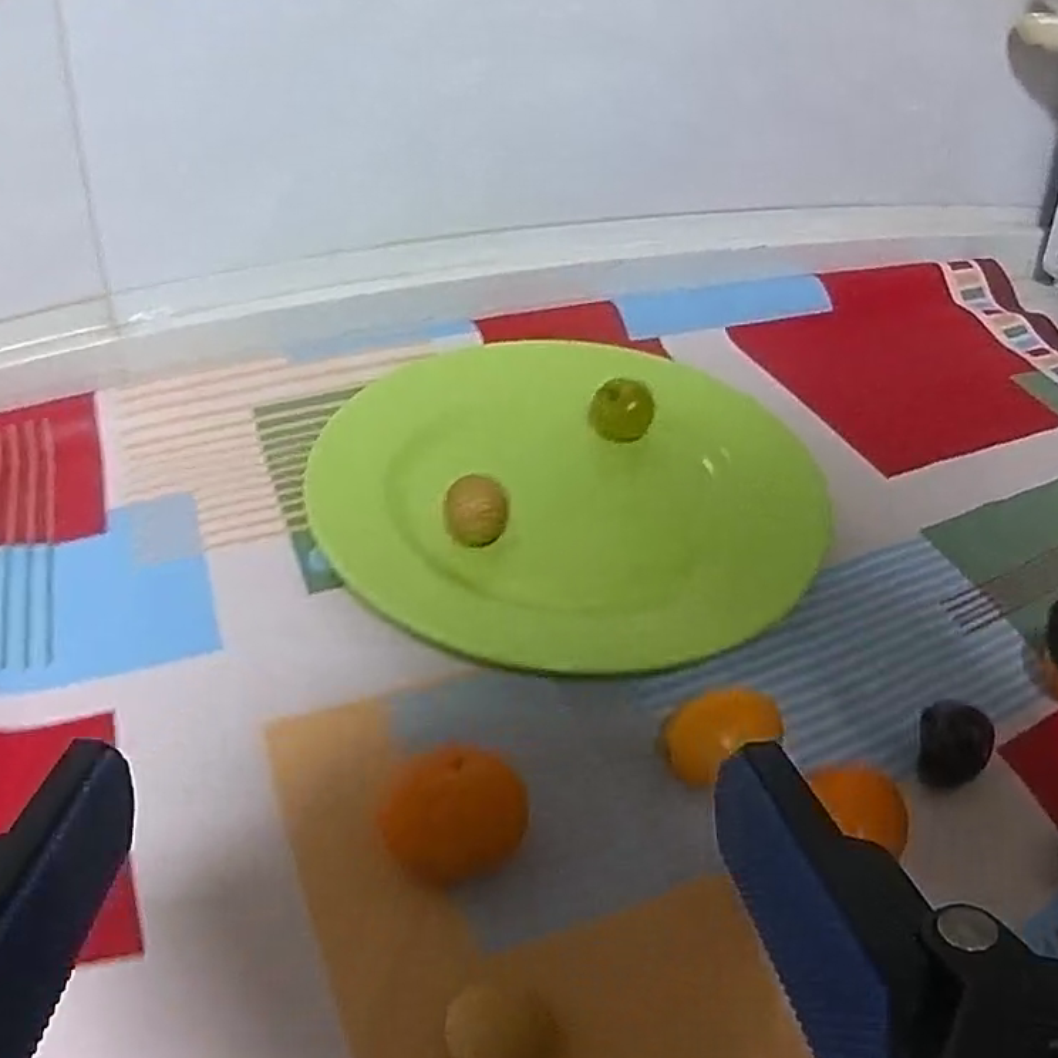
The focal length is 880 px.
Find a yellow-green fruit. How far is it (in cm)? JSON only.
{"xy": [499, 1034], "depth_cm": 18.4}
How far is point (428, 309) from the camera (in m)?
0.461
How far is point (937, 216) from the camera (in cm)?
54.2
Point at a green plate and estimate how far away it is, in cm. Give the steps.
Pixel: (734, 551)
Opposite edges: (306, 509), (832, 509)
Size in pixels = 832 − 306 = 526 px
True size ≈ 21.5 cm
Depth = focal length × true size ÷ size in pixels = 880 × 21.5 ÷ 526 = 36.0 cm
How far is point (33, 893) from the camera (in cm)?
7.9
